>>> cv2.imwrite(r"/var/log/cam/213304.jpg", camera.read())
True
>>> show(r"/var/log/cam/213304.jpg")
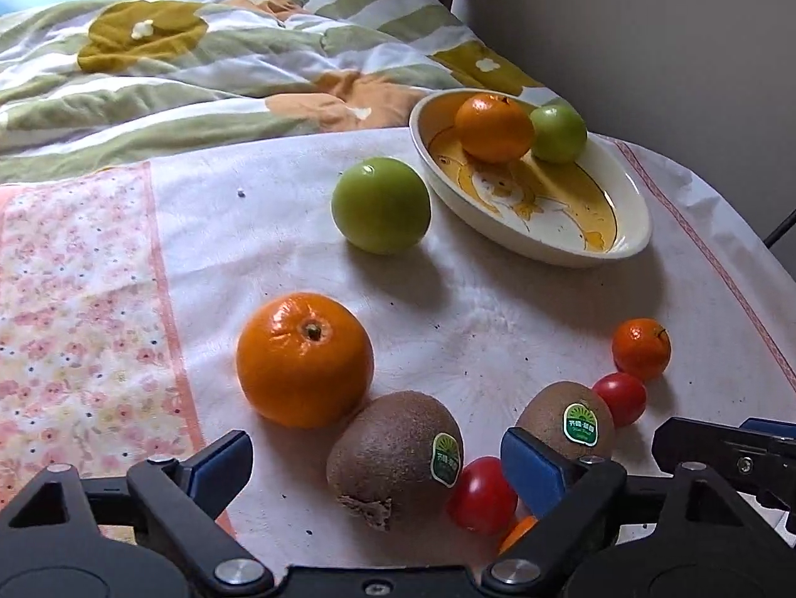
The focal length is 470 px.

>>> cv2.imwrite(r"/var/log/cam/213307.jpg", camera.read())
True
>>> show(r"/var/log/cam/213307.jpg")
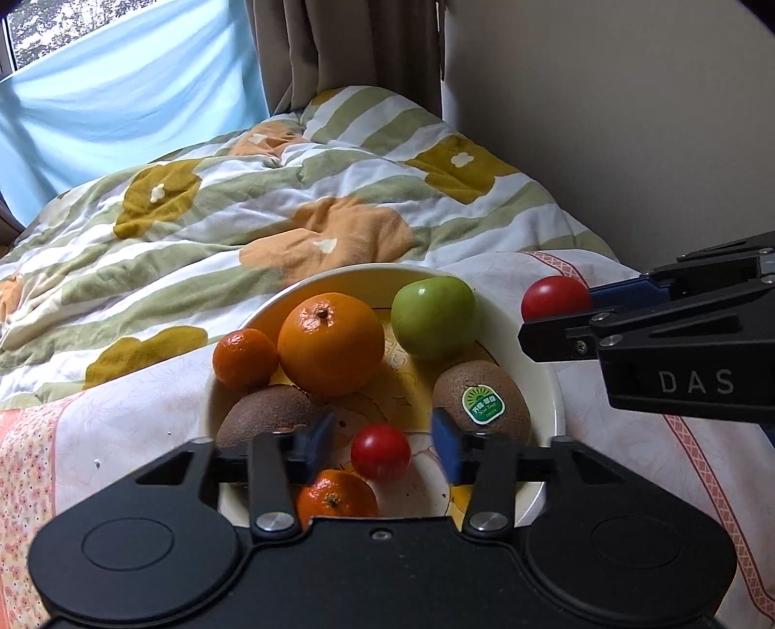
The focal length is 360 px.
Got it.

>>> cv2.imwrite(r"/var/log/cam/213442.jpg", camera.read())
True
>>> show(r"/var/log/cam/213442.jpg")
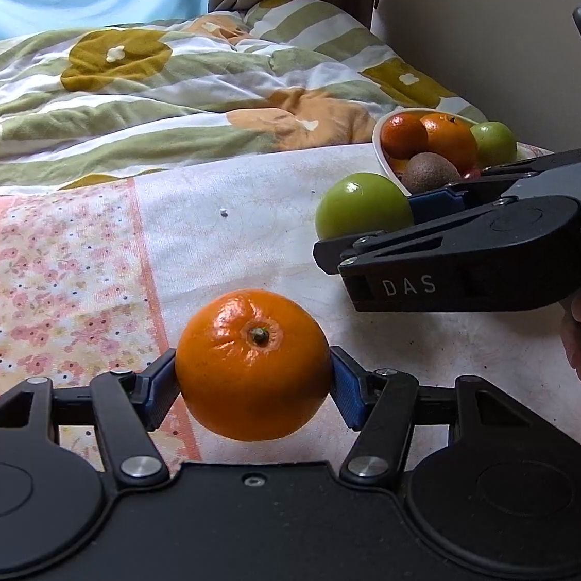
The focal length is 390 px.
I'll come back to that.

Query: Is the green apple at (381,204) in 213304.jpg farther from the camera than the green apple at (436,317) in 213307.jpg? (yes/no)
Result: Yes.
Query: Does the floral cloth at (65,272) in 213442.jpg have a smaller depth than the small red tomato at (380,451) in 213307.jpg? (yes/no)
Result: No.
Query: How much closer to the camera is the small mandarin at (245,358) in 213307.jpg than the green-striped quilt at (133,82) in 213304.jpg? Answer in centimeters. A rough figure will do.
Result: 43 cm.
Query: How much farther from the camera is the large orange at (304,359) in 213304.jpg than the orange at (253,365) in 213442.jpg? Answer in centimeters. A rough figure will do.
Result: 6 cm.
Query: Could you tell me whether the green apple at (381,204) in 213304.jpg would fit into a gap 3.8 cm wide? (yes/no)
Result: No.
